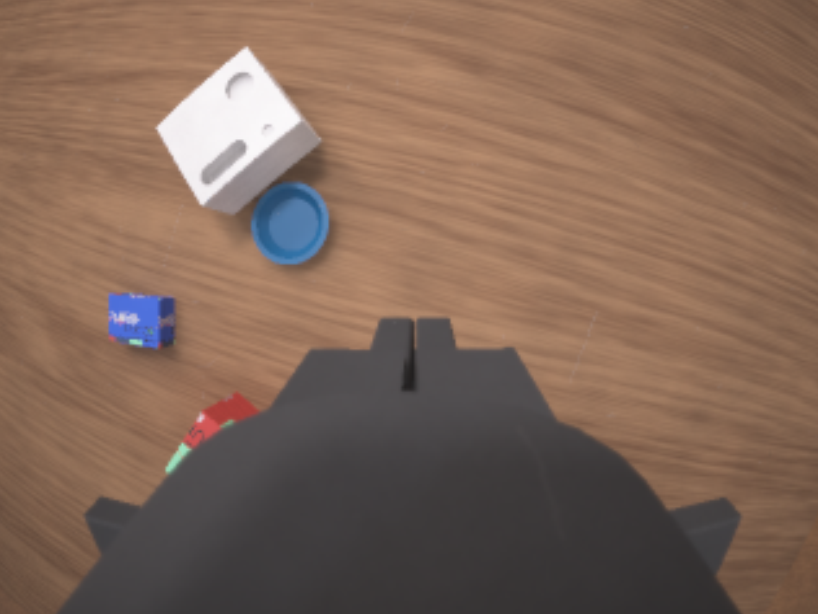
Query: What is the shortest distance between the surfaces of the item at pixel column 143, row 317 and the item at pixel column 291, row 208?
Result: 81 mm
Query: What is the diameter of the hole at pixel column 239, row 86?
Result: 20 mm
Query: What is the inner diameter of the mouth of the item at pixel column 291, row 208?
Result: 46 mm
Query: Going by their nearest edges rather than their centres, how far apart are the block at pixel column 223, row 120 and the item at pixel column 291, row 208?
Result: 7 mm
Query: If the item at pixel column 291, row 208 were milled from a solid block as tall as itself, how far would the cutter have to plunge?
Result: 8 mm
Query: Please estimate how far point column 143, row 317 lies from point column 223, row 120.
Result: 148 mm
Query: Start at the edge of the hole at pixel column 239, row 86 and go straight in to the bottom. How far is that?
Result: 6 mm
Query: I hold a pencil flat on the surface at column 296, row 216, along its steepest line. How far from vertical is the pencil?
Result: 89 degrees
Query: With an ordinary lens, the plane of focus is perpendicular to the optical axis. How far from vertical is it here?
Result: 84 degrees
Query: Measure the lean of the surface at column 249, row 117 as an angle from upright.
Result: 89 degrees
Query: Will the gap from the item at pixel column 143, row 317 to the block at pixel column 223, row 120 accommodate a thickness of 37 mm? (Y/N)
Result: Y
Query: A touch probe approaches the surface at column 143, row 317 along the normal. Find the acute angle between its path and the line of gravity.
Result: 0 degrees
